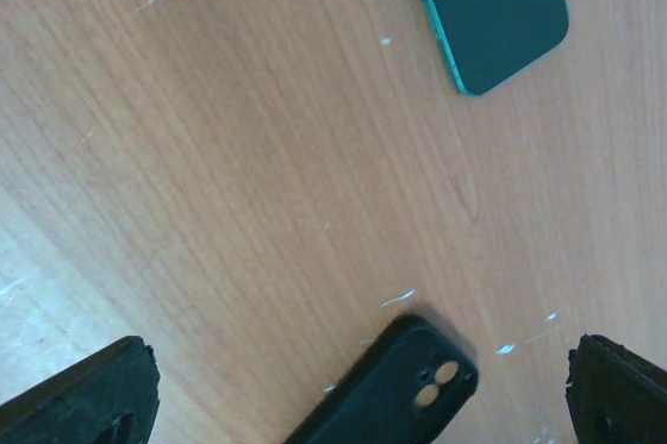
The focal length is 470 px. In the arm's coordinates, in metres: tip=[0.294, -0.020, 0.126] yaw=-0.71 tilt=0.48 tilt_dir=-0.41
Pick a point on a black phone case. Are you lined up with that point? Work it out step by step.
Black phone case: pixel (368, 431)
Where the gripper would land: (237, 205)
Offset right in the image ~ 0.061 m
Offset up in the image ~ -0.143 m
Image right, in the arm's axes = (cos(yaw), sin(yaw)) = (cos(-0.71), sin(-0.71)) = (0.758, -0.652)
Image up, in the arm's axes = (-sin(yaw), cos(yaw)) = (0.652, 0.758)
Move = offset right * image right + offset up * image up = 0.061 * (0.758, -0.652) + (-0.143) * (0.652, 0.758) = (-0.047, -0.148) m
New position = tip + move = (0.294, -0.020) + (-0.047, -0.148) = (0.247, -0.168) m
Length of the move = sqrt((-0.047)**2 + (-0.148)**2) = 0.155 m
Lined up (within 0.02 m)? 0.155 >= 0.02, so no
